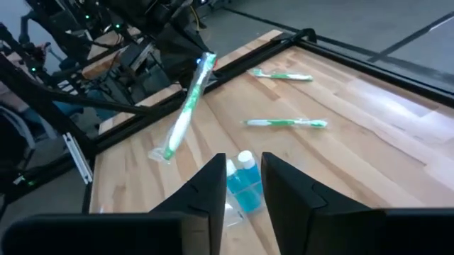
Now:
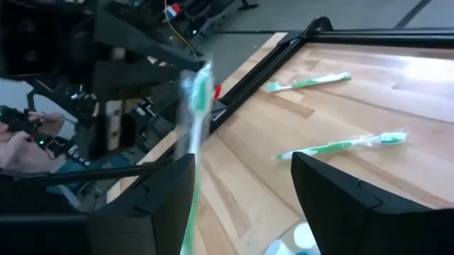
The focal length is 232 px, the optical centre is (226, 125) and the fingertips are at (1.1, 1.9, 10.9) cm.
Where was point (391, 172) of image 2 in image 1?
[310, 143]
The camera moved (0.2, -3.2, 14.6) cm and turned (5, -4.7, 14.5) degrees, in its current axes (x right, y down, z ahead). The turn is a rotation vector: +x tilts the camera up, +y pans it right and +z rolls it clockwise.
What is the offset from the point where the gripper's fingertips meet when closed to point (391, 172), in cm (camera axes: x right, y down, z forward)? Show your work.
In image 1: (310, 143)
Lens distortion: small
Without the rotation = (310, 143) rotated by (-5, 4.7, -14.5) degrees = (337, 139)
Disparity in x = 337 - 391 = -54 px
Pixels from centre = 337 - 226 = 111 px
Depth = (focal length * move right - pixels from centre * move ahead) / disparity = (232 * 0.2 - 111 * 14.6) / (-54) = (46.4 - 1620.6) / (-54) = -1574.2 / (-54) = 29.2 cm
Right of the camera ≈ 21.2 cm
Down from the camera ≈ 6.0 cm
Offset = (right, down, depth) - fingertips = (21.2, 6.0, 29.2) - (1.1, 1.9, 10.9) = (20.1, 4.1, 18.3) cm
If I closed now, would that point be between the fingertips? no
